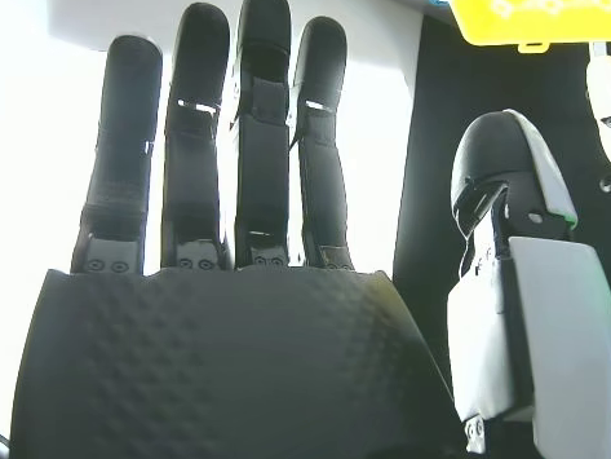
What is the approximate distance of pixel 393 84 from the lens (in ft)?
1.851

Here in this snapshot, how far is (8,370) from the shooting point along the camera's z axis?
0.363 meters

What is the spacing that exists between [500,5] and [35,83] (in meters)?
0.418

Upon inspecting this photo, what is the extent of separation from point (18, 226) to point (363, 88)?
408 millimetres

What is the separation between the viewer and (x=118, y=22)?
35.9 centimetres

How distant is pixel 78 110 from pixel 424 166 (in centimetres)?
44.8

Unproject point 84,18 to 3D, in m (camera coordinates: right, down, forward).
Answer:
(-0.181, -0.173, 0.344)

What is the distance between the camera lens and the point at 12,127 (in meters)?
0.335

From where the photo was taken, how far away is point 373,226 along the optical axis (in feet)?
1.965

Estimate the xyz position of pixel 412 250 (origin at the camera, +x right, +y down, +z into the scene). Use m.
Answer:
(0.170, 0.033, 0.640)

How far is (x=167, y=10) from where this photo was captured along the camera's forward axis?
15.00 inches

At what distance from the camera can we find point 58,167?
0.358 meters

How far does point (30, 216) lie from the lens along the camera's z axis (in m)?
0.354

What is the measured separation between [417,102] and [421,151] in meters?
0.071

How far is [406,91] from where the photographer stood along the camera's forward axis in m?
0.580

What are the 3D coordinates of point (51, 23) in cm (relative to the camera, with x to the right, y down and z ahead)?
(-20.1, -16.2, 33.1)

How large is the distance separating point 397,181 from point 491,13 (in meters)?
0.267
